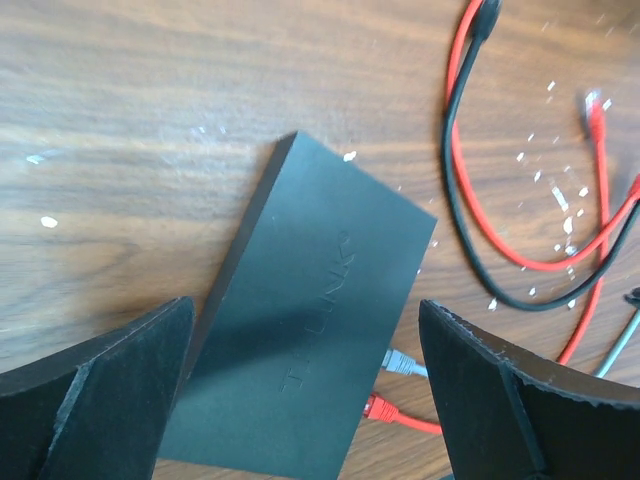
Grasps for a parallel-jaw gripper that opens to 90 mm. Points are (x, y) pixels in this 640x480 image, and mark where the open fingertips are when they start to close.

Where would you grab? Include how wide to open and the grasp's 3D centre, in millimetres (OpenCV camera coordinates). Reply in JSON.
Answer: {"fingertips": [[578, 145], [605, 138]], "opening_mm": 42, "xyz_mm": [230, -88, 334]}

